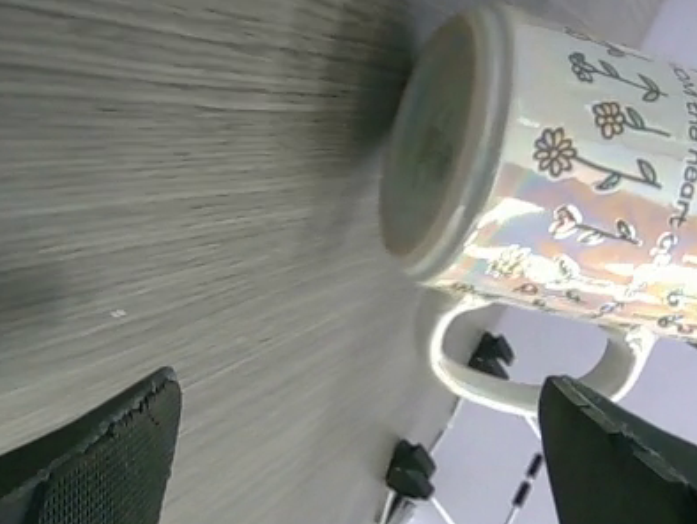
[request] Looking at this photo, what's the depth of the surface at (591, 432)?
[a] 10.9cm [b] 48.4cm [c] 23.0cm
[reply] a
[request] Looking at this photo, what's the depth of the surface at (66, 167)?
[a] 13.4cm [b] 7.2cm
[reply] a
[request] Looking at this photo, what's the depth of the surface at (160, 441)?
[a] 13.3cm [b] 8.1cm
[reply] a
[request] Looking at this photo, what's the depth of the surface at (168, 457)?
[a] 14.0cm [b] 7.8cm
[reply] a
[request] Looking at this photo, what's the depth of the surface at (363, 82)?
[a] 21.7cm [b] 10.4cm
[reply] a
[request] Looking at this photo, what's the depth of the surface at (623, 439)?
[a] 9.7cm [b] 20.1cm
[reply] a
